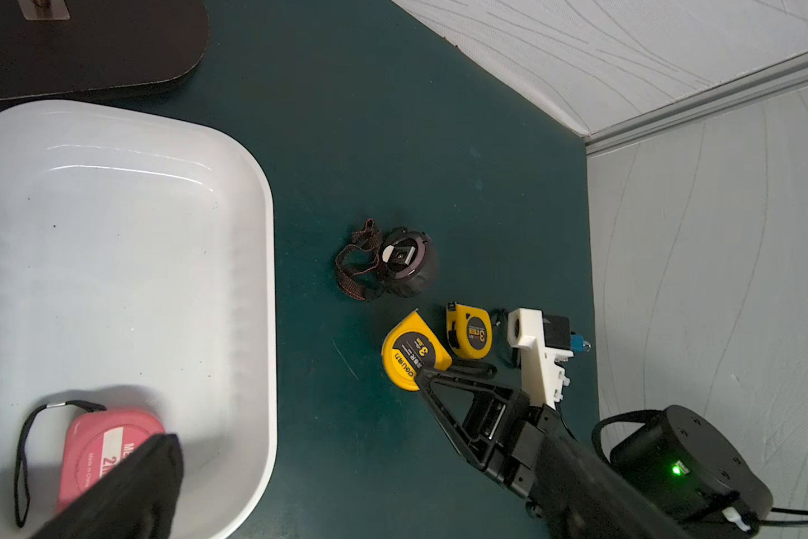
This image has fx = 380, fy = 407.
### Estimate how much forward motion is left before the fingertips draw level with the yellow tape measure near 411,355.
195 mm

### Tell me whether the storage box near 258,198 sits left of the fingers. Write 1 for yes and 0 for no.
1

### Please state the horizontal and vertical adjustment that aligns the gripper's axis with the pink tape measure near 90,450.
165 mm to the left, 120 mm down

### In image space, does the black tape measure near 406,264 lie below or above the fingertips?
above

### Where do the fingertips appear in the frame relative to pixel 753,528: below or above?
above

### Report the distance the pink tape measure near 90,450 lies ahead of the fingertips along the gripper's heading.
90 mm

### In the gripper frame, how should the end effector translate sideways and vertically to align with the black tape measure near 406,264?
43 mm to the right, 85 mm down

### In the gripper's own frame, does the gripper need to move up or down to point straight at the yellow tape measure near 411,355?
down

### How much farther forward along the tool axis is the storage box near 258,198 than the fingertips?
202 mm

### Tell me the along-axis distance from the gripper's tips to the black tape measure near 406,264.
246 mm

